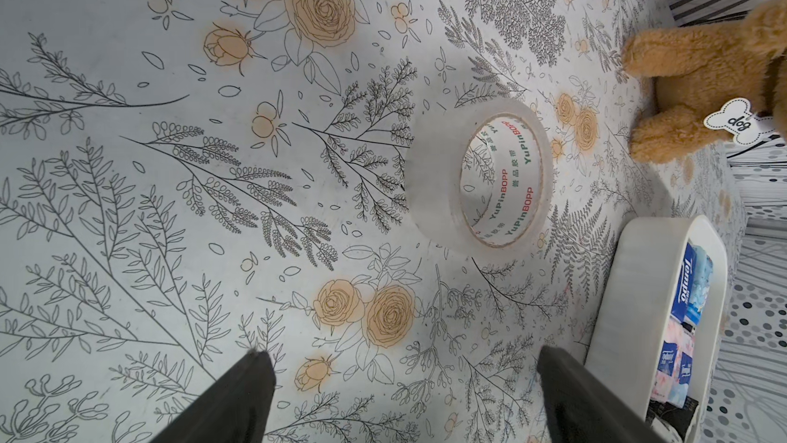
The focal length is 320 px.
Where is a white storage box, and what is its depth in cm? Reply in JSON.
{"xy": [633, 319], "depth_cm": 32.0}
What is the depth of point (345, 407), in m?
0.198
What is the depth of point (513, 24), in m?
0.261
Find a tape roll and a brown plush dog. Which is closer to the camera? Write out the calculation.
Tape roll: at (486, 141), depth ≈ 25.0 cm
Brown plush dog: at (698, 71), depth ≈ 32.6 cm
Comparison: 25.0 < 32.6
Closer to the camera: tape roll
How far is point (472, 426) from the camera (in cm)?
25.9
